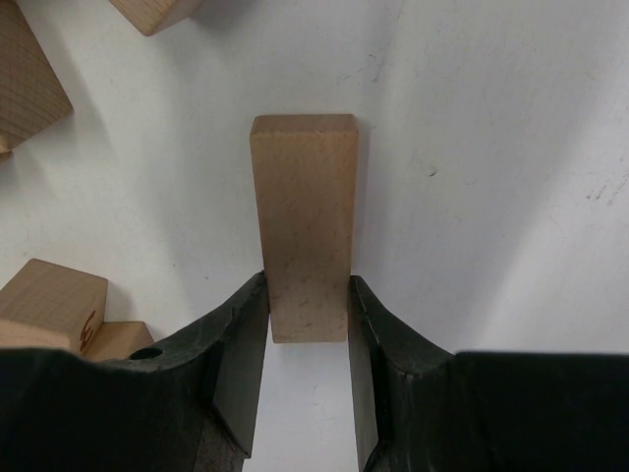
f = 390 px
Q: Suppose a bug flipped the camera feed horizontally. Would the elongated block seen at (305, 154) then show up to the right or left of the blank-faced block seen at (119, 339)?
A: left
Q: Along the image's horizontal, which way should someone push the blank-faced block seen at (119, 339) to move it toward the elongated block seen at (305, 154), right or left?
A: right
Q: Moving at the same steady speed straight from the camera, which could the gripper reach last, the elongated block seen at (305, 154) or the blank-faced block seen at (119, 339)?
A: the blank-faced block
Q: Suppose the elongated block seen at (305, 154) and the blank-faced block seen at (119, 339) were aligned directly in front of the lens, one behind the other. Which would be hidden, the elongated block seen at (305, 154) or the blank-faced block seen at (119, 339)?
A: the blank-faced block
